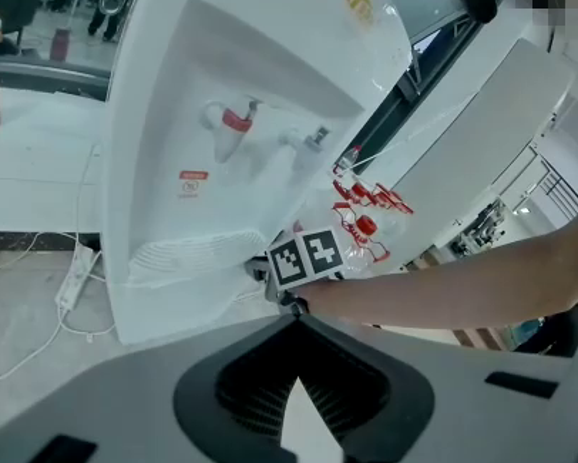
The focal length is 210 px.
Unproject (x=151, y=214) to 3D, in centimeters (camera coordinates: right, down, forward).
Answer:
(-16.5, -1.8, 23.6)

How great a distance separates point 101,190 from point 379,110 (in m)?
1.52

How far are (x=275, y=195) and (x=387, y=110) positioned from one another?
1296 millimetres

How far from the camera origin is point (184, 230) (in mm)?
297

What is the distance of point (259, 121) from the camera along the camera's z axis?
215 mm

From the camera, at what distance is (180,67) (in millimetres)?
122

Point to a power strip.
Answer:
(76, 275)

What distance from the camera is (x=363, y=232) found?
24.03 inches

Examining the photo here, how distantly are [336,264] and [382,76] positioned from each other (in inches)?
9.54

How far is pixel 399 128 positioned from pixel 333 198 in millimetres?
845

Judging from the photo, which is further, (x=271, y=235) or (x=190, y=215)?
(x=271, y=235)

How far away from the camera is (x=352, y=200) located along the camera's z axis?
2.581 feet

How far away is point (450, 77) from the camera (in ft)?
2.95

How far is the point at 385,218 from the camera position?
1055 mm

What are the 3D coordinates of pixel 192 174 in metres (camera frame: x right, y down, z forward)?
(-0.109, -0.063, 0.228)

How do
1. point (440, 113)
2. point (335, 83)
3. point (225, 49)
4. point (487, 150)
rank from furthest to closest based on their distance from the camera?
point (440, 113), point (487, 150), point (335, 83), point (225, 49)

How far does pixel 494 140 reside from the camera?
2.639 feet

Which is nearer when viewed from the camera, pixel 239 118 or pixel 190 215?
pixel 239 118
